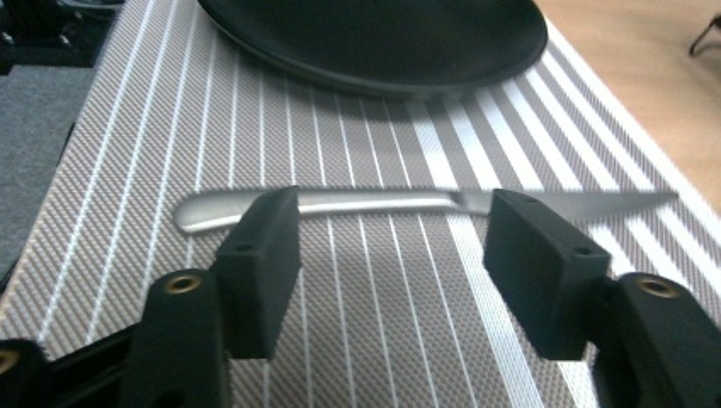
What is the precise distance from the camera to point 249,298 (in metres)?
0.07

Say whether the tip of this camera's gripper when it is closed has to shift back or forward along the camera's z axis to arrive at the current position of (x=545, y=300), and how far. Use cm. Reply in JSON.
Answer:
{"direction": "back", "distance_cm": 3.5}

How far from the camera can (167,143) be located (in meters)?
0.16

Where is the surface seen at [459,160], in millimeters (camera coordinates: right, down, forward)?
(50, -22, 186)

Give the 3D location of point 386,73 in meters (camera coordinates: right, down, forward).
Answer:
(0.014, -0.072, 0.203)

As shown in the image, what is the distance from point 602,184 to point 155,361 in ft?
0.69

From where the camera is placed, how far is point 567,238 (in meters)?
0.08

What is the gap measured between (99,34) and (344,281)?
138.6 centimetres

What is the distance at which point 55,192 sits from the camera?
0.453ft

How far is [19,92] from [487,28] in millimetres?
1217

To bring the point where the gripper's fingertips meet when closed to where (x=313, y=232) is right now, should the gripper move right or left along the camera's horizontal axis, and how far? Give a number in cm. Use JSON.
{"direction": "left", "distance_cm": 2.8}

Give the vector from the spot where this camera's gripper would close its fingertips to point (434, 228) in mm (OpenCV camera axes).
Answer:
(22, 3, 45)

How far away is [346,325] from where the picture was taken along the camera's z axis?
0.13 m

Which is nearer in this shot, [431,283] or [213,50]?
[431,283]

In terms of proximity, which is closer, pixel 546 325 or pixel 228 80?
pixel 546 325

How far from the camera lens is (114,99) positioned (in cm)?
17.1

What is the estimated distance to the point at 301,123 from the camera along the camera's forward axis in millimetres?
185

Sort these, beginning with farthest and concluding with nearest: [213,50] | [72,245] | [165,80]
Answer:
[213,50], [165,80], [72,245]

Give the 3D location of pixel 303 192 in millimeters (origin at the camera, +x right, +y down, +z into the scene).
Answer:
(-24, -5, 158)

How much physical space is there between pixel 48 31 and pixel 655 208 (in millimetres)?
1465

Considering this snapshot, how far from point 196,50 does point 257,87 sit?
1.79 inches

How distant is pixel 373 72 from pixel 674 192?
174 mm

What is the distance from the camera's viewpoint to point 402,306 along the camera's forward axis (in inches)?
5.32

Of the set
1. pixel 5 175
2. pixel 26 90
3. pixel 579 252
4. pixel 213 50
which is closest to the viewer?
pixel 579 252

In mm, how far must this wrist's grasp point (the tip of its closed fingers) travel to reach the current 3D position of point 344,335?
42

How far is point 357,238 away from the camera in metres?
0.15

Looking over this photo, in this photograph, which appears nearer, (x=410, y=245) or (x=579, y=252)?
(x=579, y=252)
